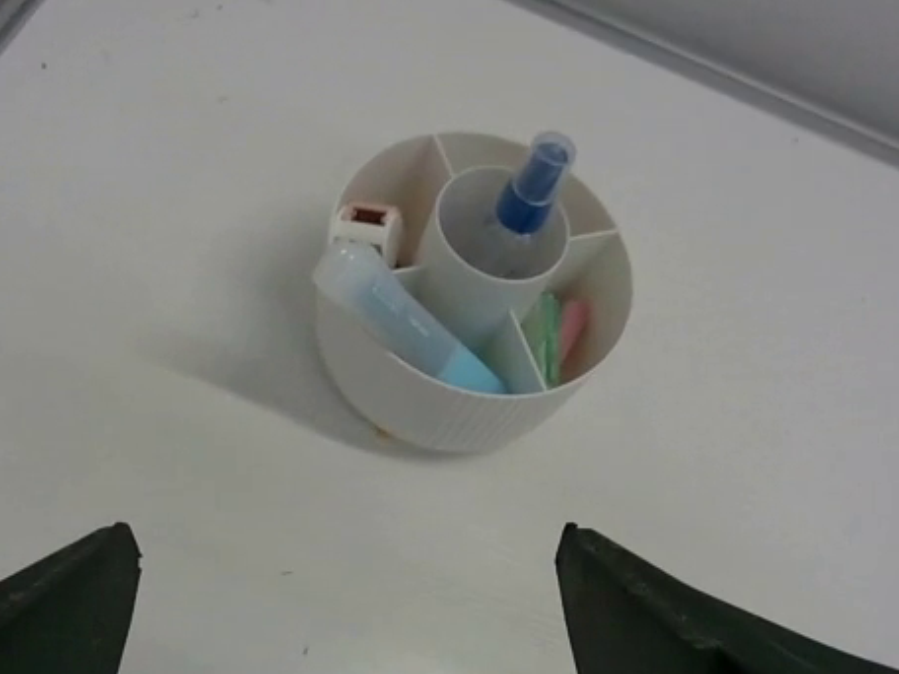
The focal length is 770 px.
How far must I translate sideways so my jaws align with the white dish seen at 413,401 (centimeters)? 2 cm to the right
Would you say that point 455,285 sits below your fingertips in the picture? no
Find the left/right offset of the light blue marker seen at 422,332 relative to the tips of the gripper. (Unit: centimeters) 3 cm to the right
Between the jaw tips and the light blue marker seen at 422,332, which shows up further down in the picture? the jaw tips
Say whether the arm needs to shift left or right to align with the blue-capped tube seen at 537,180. right
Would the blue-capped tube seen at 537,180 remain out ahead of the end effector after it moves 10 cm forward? yes
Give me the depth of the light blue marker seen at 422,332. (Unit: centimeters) ~33 cm
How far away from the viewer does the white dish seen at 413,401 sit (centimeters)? ~35 cm
